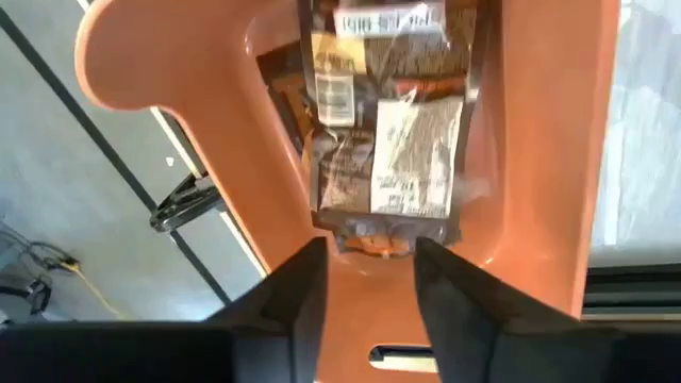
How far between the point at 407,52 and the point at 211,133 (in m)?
0.09

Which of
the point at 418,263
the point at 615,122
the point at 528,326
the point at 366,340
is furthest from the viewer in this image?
the point at 366,340

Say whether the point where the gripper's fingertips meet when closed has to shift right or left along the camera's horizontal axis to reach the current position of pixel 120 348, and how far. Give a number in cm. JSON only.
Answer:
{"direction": "left", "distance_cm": 3.3}

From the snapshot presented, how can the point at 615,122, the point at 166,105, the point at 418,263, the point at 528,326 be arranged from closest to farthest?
the point at 528,326
the point at 418,263
the point at 166,105
the point at 615,122

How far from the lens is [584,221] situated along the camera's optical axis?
96 millimetres

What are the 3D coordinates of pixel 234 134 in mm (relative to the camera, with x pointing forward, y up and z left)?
(166, 29, 52)

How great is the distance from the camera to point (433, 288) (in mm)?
88

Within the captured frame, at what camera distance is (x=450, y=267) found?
0.08 metres

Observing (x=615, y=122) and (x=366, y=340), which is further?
(x=366, y=340)

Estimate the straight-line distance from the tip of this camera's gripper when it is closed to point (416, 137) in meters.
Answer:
0.07

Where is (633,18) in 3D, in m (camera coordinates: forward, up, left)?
(0.133, 0.069, -0.113)

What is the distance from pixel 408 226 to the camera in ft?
0.60

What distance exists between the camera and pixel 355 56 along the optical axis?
0.14 m

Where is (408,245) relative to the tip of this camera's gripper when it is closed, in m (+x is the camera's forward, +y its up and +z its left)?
(0.085, -0.010, -0.027)

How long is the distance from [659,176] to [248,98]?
20.6 centimetres

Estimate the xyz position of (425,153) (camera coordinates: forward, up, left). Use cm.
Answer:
(15.7, 1.9, -3.7)

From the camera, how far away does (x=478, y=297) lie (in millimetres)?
67

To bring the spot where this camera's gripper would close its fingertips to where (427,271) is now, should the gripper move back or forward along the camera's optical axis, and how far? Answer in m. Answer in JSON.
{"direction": "back", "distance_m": 0.018}

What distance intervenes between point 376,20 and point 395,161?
0.199 feet

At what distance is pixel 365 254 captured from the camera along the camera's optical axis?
218 millimetres

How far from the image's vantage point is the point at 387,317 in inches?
8.45

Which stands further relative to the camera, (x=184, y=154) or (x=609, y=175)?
(x=184, y=154)

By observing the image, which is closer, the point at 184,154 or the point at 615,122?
the point at 615,122

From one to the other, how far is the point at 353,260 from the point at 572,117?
16.6 centimetres

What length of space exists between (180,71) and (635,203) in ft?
0.75

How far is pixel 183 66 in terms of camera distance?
13.7 cm

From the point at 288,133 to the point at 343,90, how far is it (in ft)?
0.16
